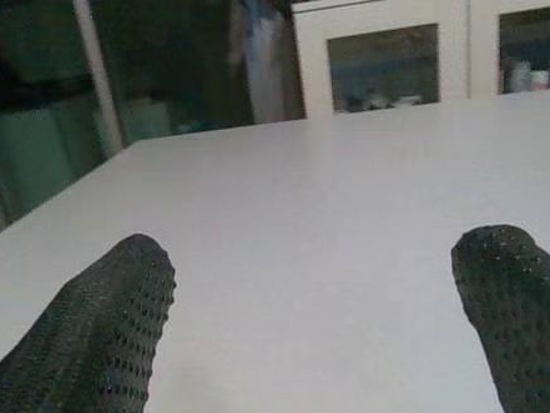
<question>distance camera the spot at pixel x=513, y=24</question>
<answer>The depth at the spot at pixel x=513, y=24 is 1.108 m.</answer>
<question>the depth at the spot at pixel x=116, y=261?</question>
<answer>Looking through the camera, the spot at pixel x=116, y=261 is about 0.085 m away.</answer>
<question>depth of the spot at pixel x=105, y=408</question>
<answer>The distance from the camera to the spot at pixel x=105, y=408 is 0.068 m.</answer>
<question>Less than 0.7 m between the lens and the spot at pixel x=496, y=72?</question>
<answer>no</answer>
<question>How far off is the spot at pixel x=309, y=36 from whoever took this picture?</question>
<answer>The camera is separated from the spot at pixel x=309, y=36 by 1.102 m.</answer>
